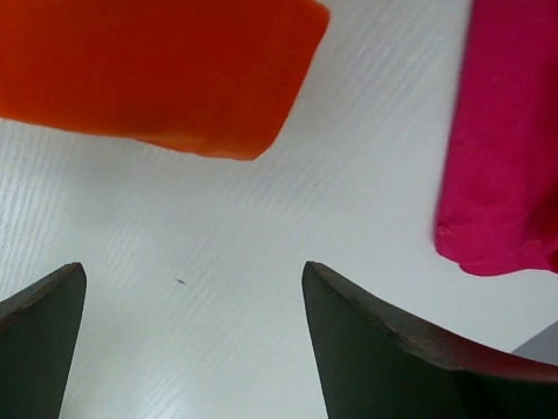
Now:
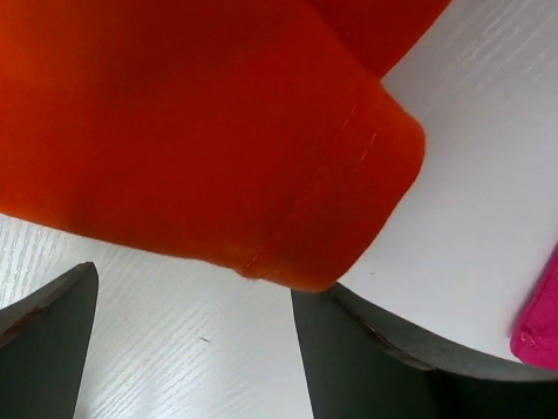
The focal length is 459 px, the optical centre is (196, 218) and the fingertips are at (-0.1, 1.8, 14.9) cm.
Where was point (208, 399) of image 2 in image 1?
[189, 362]
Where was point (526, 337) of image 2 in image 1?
[443, 230]
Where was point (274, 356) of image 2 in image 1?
[244, 291]
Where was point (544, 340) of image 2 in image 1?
[456, 228]
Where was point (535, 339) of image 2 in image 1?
[450, 229]
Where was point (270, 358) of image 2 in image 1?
[243, 293]
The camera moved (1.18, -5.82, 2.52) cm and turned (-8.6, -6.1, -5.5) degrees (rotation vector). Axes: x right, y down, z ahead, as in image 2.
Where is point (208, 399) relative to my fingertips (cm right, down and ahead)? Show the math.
In image 1: (189, 362)
Lens distortion: small
Corrected for the turn = (189, 362) rotated by (8.6, 6.1, 5.5) degrees = (227, 291)
Parallax in y = 291 - 399 = -108 px
Pixels from centre = 291 - 218 = 73 px
Depth = (focal length · move down - pixels from centre · move ahead) / parallax = (459 · (-5.82) - 73 · 2.52) / (-108) = (-2671.38 - 183.96) / (-108) = -2855.34 / (-108) = 26.4 cm
Right of the camera = (x - centre x) · depth / focal length = (208 - 196) · 26.4 / 459 = 0.7 cm
Down from the camera = (y - centre y) · depth / focal length = (399 - 218) · 26.4 / 459 = 10.4 cm
Offset = (right, down, depth) - fingertips = (0.7, 10.4, 26.4) - (-0.1, 1.8, 14.9) = (0.8, 8.6, 11.5) cm
Would closing now pinch that exact spot? no
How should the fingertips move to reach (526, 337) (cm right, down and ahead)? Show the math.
In image 1: (443, 230)
Lens distortion: small
Corrected for the turn = (443, 230) rotated by (8.6, 6.1, 5.5) degrees = (512, 187)
Parallax in y = 187 - 337 = -150 px
Pixels from centre = 187 - 218 = -31 px
Depth = (focal length · move down - pixels from centre · move ahead) / parallax = (459 · (-5.82) - (-31) · 2.52) / (-150) = (-2671.38 - (-78.12)) / (-150) = -2593.26 / (-150) = 17.3 cm
Right of the camera ≈ 12.6 cm
Down from the camera ≈ 4.5 cm
Offset = (right, down, depth) - fingertips = (12.6, 4.5, 17.3) - (-0.1, 1.8, 14.9) = (12.7, 2.7, 2.4) cm
Would closing now pinch that exact spot? no
